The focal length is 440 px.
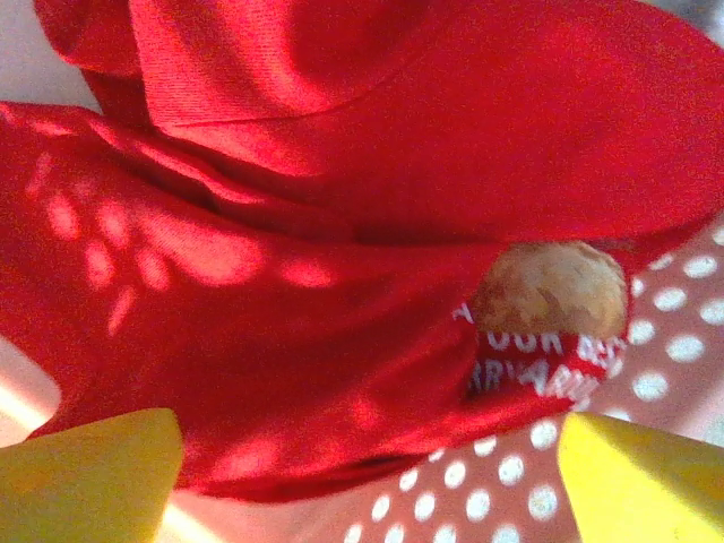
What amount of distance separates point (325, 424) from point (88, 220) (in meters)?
0.091

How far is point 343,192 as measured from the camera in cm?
10.9

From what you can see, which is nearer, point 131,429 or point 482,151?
point 131,429

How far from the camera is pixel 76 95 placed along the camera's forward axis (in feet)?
0.445

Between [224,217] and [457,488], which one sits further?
[457,488]

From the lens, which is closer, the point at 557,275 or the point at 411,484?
the point at 557,275

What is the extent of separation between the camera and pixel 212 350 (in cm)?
11.7

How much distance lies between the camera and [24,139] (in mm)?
129

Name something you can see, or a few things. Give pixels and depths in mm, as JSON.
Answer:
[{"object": "basket", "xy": [669, 373], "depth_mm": 121}, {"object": "bright red t-shirt", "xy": [339, 226], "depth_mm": 110}]

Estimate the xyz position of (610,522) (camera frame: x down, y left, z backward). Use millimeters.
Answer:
(43, -42, -74)

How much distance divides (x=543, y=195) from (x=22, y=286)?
157mm

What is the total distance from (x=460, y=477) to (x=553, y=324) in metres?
0.061

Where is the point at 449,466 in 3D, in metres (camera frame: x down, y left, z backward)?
(0.066, -0.030, -0.148)

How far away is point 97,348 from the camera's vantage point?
14.1cm

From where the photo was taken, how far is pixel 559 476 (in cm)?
12.1

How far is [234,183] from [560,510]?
0.120 m

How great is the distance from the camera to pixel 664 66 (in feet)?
0.369

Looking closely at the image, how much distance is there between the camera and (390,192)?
0.369 ft
